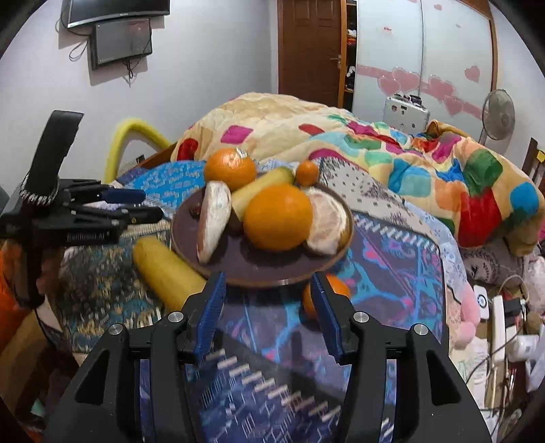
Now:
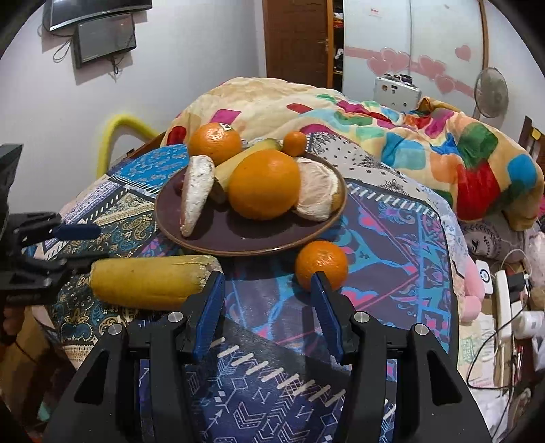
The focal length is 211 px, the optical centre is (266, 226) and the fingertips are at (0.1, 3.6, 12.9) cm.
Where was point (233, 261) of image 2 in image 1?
[245, 288]
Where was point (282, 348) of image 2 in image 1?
[287, 368]
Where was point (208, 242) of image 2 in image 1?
[222, 269]
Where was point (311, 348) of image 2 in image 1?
[313, 369]
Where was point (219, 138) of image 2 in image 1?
[236, 165]
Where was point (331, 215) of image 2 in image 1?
[338, 250]
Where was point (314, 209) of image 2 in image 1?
[323, 244]
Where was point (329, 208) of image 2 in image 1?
[337, 245]
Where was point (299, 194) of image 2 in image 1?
[310, 229]
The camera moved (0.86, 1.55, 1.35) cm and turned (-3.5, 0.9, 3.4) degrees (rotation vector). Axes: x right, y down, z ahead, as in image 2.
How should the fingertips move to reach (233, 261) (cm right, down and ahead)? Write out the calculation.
Same point in image 1: (245, 288)
Lens distortion: too large to triangulate
Estimated depth ≈ 16.0 cm
Right of the camera = (x - centre x) * depth / focal length = (233 - 266) * 16.0 / 211 = -2.5 cm
Down from the camera = (y - centre y) * depth / focal length = (261 - 226) * 16.0 / 211 = 2.7 cm
Offset = (right, down, depth) - fingertips = (-2.5, 2.7, 16.0) - (0.1, 3.6, 12.9) = (-2.6, -0.9, 3.1) cm
Between the fingers? no
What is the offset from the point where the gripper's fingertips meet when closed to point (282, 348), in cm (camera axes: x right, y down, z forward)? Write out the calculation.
Same point in image 1: (287, 368)
Lens distortion: too large to triangulate
Estimated depth ≈ 11.2 cm
Right of the camera ≈ 1.0 cm
Down from the camera ≈ 7.4 cm
Offset = (right, down, depth) - fingertips = (1.0, 7.4, 11.2) - (0.1, 3.6, 12.9) = (0.9, 3.8, -1.7) cm
Between the fingers? no
